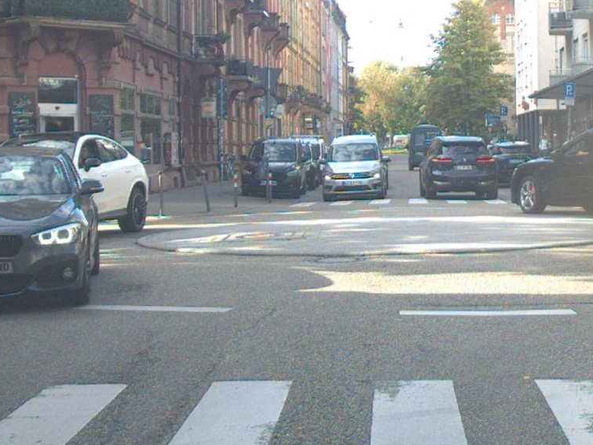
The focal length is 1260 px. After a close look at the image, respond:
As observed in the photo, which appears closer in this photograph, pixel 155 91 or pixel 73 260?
pixel 73 260

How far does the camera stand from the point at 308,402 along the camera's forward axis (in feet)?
23.9

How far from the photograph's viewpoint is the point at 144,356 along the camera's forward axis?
906 centimetres

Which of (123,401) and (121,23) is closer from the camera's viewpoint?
(123,401)

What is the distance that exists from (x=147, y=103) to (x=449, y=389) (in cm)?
3385

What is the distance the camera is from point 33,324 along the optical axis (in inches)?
427

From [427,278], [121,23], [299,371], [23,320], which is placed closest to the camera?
[299,371]

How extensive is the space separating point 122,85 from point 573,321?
26.9 meters

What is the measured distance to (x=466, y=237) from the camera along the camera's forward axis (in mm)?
17117

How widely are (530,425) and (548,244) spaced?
32.1ft

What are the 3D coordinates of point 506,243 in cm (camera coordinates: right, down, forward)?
(271, 27, 1619)

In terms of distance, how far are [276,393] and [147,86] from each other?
33857mm

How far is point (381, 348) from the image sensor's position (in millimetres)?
9015

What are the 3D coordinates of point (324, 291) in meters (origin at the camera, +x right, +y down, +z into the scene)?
(0.27, 0.63, 12.28)

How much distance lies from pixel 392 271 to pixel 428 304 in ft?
8.61

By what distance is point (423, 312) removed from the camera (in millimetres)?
10754

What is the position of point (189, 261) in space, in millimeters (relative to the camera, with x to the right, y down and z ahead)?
(-1290, 454, 15878)

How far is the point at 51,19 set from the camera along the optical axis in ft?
109

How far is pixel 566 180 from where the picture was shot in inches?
935

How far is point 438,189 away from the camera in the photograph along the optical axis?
3368 cm

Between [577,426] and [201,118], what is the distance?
45518 millimetres

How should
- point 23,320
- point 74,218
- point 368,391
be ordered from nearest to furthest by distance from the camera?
point 368,391, point 23,320, point 74,218

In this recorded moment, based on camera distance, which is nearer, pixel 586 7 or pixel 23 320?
pixel 23 320
